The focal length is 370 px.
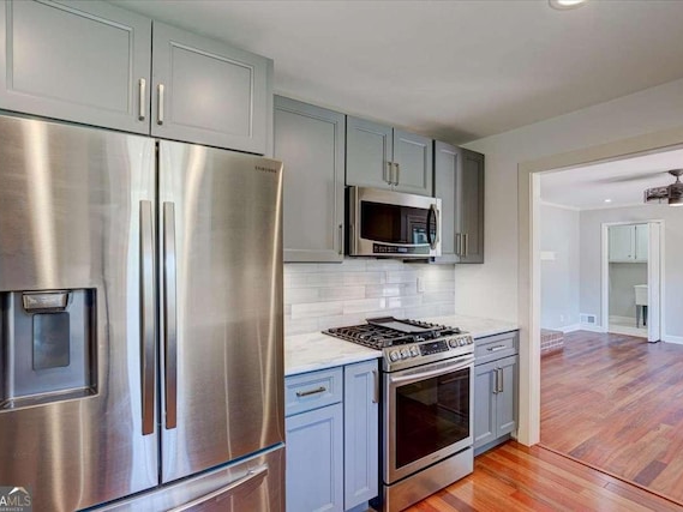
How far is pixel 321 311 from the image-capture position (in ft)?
8.39

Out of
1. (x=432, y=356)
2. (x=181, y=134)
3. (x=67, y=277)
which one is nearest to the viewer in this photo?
(x=67, y=277)

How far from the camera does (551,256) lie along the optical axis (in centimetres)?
662

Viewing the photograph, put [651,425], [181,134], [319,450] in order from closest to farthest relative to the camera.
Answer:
[181,134] → [319,450] → [651,425]

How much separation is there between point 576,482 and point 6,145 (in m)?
3.31

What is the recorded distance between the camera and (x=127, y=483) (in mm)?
1259

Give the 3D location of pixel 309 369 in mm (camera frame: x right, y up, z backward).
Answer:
(-156, -545, -1782)

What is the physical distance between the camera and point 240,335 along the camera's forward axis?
1.48m

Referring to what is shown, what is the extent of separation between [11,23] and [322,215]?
148 centimetres

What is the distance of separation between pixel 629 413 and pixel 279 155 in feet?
12.7

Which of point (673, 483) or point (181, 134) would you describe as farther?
point (673, 483)

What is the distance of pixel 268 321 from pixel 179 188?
62cm

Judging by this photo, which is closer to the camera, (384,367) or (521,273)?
(384,367)

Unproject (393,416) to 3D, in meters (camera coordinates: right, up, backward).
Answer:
(0.28, -0.88, -2.05)

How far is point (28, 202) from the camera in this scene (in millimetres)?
1102

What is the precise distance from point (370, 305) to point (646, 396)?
10.9ft

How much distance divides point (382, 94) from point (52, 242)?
1.95 m

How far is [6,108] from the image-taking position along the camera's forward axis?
1.24 metres

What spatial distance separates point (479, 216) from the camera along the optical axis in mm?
3129

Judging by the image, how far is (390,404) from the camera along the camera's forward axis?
204cm

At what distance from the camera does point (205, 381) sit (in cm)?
140

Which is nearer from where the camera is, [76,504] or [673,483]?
[76,504]

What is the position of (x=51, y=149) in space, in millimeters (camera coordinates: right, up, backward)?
(-887, 326, -1134)
